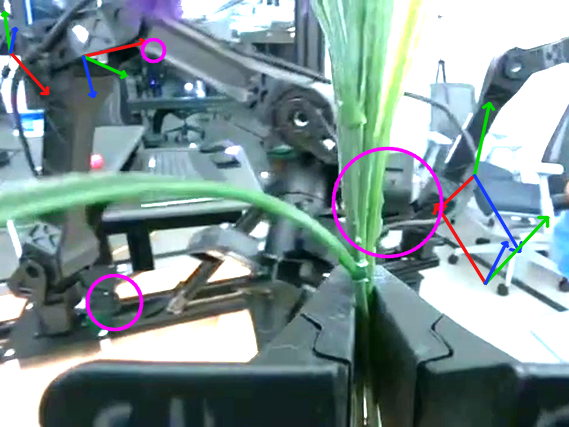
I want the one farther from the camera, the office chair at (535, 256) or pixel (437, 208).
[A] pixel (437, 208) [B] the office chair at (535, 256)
B
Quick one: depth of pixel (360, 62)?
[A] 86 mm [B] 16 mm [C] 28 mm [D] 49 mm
A
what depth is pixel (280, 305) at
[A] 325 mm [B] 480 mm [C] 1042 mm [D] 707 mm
A
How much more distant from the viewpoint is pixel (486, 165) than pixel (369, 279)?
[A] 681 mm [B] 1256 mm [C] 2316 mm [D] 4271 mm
C
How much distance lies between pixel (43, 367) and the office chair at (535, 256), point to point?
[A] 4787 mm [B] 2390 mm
B
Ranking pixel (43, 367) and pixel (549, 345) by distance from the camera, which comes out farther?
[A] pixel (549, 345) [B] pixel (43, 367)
A
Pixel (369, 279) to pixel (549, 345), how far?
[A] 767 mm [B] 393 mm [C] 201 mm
A
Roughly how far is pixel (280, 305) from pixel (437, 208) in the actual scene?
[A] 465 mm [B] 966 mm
A
